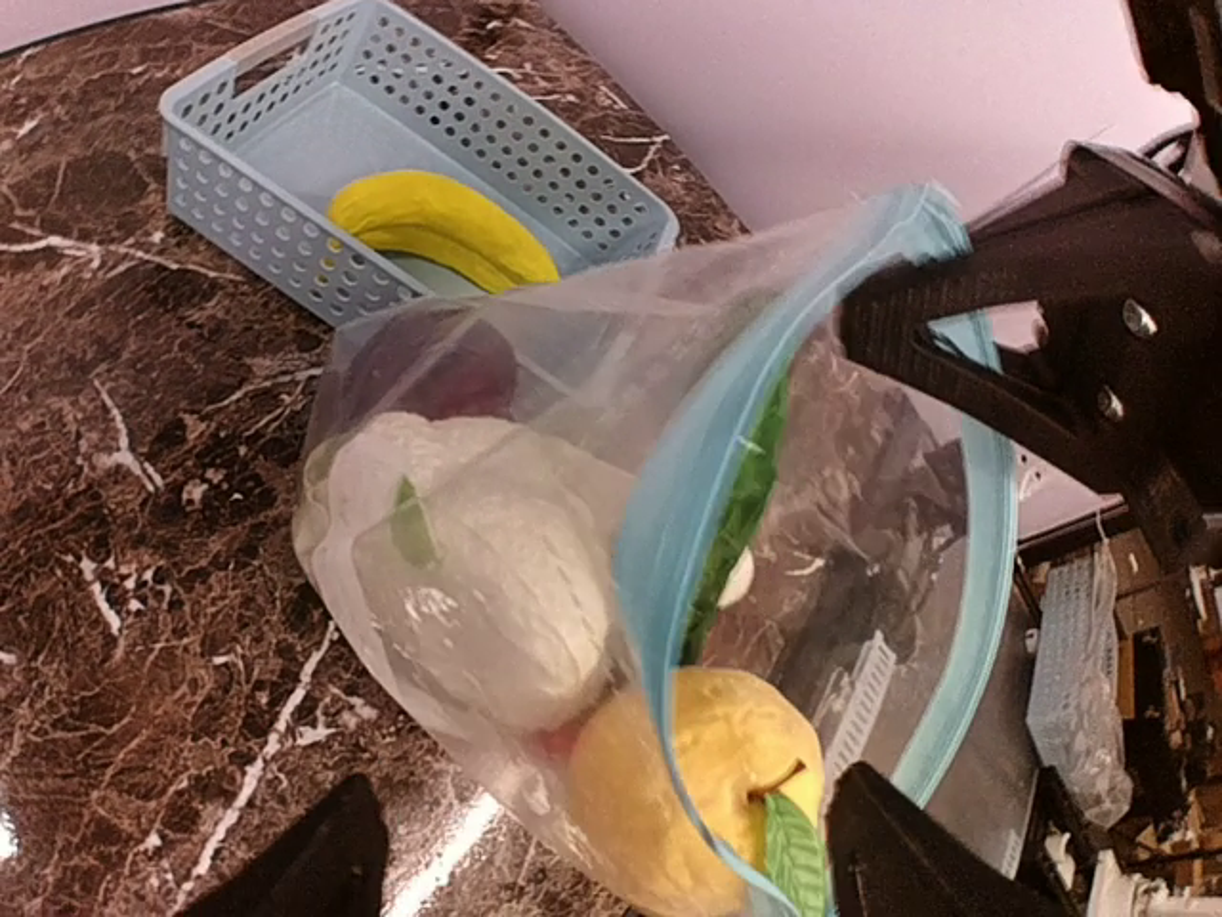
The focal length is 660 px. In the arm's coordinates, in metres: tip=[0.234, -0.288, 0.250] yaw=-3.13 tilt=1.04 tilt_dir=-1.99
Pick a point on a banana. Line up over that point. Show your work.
Banana: pixel (422, 214)
Where the gripper would land: (316, 770)
Gap right in the picture ≈ -0.004 m
Gap up in the picture ≈ 0.293 m
Picture right, in the arm's axes = (cos(yaw), sin(yaw)) = (cos(-3.13), sin(-3.13)) = (-1.000, -0.012)
Picture up, in the arm's axes = (-sin(yaw), cos(yaw)) = (0.012, -1.000)
Move = gap right · picture right + gap up · picture up = -0.004 · (-1.000, -0.012) + 0.293 · (0.012, -1.000) = (0.008, -0.293) m
Goal = tip + move = (0.234, -0.288) + (0.008, -0.293) = (0.242, -0.581) m
Distance to move = √(0.008² + (-0.293)²) = 0.293 m
Lined up to begin with (within 0.02 m)? 0.293 ≥ 0.02, so no
